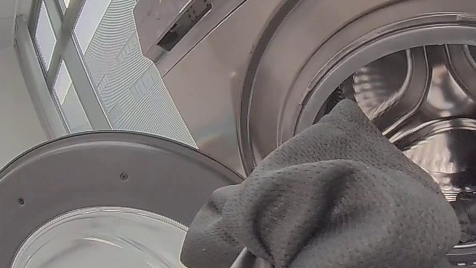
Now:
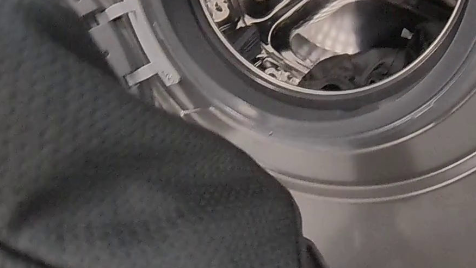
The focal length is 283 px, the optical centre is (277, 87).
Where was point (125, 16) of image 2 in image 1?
hidden
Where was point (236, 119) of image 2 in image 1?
out of view
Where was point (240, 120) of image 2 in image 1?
out of view
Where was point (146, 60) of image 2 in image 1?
hidden
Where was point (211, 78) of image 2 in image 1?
hidden
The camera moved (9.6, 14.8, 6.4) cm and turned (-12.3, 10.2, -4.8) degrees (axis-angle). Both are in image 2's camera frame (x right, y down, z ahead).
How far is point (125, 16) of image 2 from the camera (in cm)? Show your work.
Same point in image 1: hidden, so can't triangulate
Depth by eye ~ 29.4 cm
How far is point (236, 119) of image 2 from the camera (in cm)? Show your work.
Same point in image 1: out of view, so can't triangulate
Depth by eye ~ 29.8 cm
